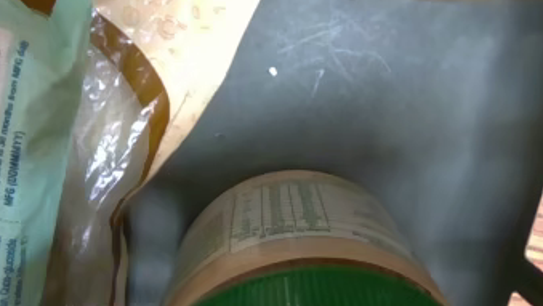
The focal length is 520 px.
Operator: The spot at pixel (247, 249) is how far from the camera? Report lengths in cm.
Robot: 10.3 cm.
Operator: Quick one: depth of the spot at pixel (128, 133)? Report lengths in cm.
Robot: 11.9 cm.
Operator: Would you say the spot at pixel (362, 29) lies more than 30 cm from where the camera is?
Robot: No.
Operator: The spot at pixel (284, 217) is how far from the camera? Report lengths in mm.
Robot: 114 mm.
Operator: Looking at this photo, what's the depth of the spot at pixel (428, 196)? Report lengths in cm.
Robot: 15.0 cm.
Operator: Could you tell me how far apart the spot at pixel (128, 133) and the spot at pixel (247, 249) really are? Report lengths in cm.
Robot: 3.8 cm.
